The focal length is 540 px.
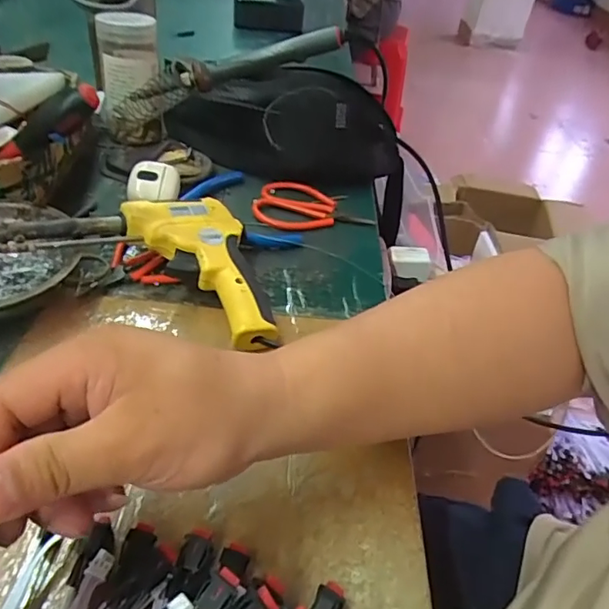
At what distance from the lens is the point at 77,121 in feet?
1.394

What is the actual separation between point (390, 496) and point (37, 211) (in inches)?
13.26

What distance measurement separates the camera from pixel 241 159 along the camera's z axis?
0.569 metres

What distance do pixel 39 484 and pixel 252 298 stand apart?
218 mm

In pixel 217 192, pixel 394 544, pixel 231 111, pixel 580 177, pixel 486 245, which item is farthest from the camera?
pixel 580 177

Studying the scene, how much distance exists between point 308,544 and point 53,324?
235 millimetres

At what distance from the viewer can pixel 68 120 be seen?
0.426 meters

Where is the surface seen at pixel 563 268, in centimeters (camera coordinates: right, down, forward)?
(15.2, -2.1, 31.5)

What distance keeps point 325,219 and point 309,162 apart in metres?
0.072

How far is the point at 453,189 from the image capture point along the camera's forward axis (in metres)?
1.653

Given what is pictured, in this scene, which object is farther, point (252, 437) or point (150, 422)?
point (252, 437)

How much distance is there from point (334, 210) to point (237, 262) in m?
0.157

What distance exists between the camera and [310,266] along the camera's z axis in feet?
1.528

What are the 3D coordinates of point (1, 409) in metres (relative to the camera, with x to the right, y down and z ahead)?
(-0.110, 0.038, 0.197)

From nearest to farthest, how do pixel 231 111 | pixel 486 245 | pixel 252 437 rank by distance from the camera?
pixel 252 437
pixel 231 111
pixel 486 245

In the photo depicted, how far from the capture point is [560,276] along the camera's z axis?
0.312 metres

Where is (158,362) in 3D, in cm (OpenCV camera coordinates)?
(-5.7, 2.3, 21.3)

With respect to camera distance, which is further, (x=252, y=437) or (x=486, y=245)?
(x=486, y=245)

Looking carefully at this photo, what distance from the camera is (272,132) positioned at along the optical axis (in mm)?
560

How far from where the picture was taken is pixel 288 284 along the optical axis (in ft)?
1.469

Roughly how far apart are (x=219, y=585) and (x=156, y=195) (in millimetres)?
362

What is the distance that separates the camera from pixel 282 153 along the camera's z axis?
21.72 inches
